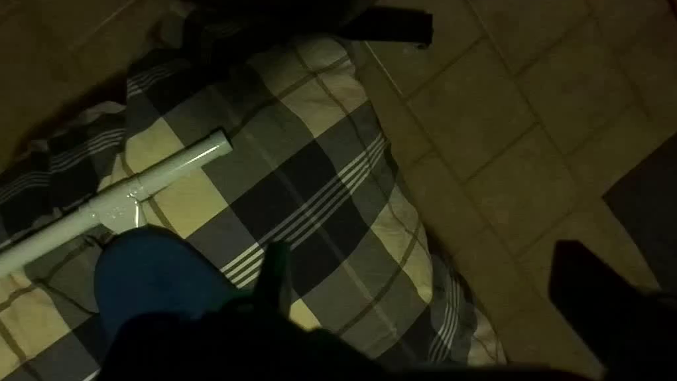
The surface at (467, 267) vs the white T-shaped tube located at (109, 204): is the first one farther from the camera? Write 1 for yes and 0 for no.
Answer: 1
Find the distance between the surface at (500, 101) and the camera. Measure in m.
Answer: 1.389 m.
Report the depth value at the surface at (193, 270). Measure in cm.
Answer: 60.8 cm.
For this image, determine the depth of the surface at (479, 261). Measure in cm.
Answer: 147.2 cm.
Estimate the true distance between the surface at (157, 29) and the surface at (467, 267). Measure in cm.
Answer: 107.1 cm.
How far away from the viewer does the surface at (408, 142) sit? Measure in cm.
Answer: 136.2 cm.
